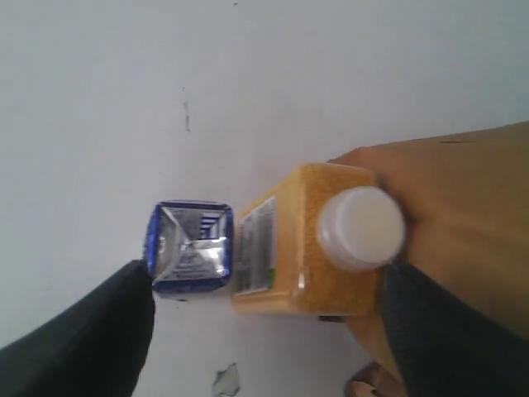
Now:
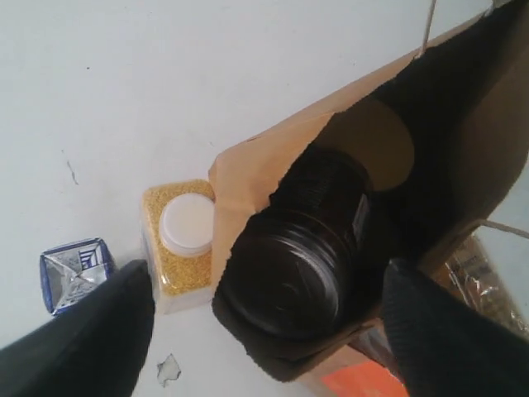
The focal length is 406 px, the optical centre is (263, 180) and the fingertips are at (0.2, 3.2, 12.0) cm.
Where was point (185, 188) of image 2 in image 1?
[350, 177]
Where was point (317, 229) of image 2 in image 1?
out of view
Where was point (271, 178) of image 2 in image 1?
out of view
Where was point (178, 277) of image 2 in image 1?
[313, 287]
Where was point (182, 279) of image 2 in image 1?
[317, 291]
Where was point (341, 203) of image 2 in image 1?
out of view
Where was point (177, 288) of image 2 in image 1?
[309, 301]
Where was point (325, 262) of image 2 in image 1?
out of view
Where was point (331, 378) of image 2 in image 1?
out of view
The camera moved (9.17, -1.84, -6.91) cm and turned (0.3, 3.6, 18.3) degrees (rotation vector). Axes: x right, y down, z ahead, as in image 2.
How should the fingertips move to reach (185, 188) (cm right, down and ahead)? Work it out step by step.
Same point in image 1: (350, 177)
Lens distortion: small
Corrected for the turn = (350, 177) rotated by (-0.3, -3.6, -18.3) degrees = (319, 156)
Shift in x = 319 - 185 = 134 px
Pixels from centre = 319 - 263 = 56 px
Depth = (focal length * move right - pixels from centre * move ahead) / shift = (406 * 9.17 - 56 * (-6.91)) / 134 = (3723.02 - (-386.96)) / 134 = 4109.98 / 134 = 30.7 cm
Right of the camera = (x - centre x) * depth / focal length = (185 - 263) * 30.7 / 406 = -5.9 cm
Down from the camera = (y - centre y) * depth / focal length = (188 - 180) * 30.7 / 406 = 0.6 cm
Offset = (right, down, depth) - fingertips = (-5.9, 0.6, 30.7) - (0.2, 3.2, 12.0) = (-6.1, -2.6, 18.7) cm
Would closing now pinch that exact spot? no
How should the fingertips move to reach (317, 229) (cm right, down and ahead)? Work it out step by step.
Same point in image 1: out of view, so can't triangulate
Estimated depth ≈ 22.2 cm
Right of the camera = (x - centre x) * depth / focal length = (317 - 263) * 22.2 / 406 = 3.0 cm
Down from the camera = (y - centre y) * depth / focal length = (229 - 180) * 22.2 / 406 = 2.7 cm
Offset = (right, down, depth) - fingertips = (3.0, 2.7, 22.2) - (0.2, 3.2, 12.0) = (2.8, -0.5, 10.2) cm
Would closing now pinch that exact spot? no
